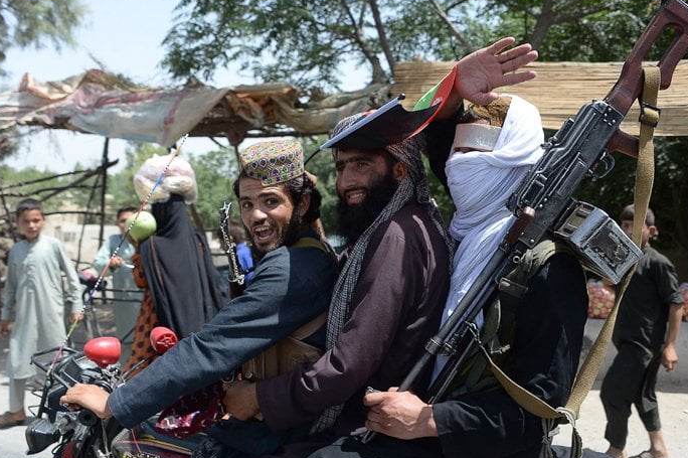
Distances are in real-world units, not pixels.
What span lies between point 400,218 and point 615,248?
1.92 ft

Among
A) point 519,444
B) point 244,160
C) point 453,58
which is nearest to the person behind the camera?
point 519,444

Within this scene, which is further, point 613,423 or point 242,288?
point 613,423

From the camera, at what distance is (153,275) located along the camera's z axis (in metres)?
4.17

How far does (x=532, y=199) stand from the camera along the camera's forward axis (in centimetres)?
191

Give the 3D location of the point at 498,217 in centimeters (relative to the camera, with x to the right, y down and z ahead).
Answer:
(44, -3, 207)

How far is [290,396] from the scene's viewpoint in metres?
2.04

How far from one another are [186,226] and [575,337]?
9.41ft

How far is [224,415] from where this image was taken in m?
2.34

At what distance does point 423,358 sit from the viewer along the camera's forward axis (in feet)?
6.47

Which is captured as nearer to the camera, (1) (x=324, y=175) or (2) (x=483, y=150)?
(2) (x=483, y=150)

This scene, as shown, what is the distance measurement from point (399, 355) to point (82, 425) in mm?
1156

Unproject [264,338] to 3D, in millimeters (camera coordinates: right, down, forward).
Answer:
(-232, 318, 2105)

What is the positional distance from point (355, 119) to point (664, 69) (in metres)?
0.89

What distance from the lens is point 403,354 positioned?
2063 millimetres

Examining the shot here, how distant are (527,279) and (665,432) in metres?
4.70

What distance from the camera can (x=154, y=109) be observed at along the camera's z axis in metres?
7.77

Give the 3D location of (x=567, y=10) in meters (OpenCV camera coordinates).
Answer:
(2.74, -2.67, 8.96)

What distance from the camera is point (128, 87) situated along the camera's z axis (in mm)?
8524

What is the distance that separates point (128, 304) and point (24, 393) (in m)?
1.17

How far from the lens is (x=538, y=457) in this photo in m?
2.10

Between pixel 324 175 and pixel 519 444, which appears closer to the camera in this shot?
pixel 519 444

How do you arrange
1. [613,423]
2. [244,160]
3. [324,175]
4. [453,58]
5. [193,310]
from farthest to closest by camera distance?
[324,175], [453,58], [613,423], [193,310], [244,160]
